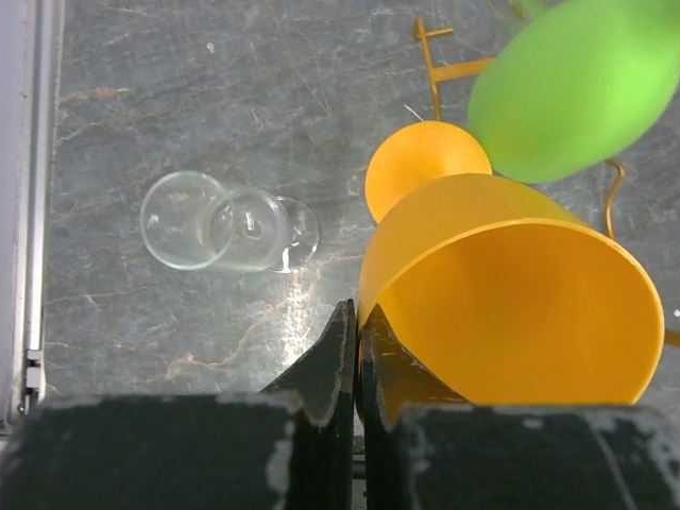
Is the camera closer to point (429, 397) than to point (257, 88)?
yep
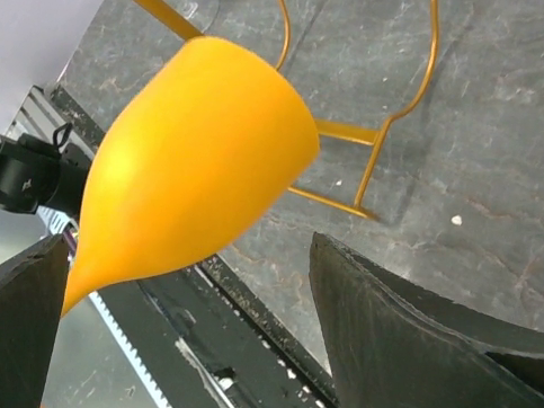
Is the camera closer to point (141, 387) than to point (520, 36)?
nope
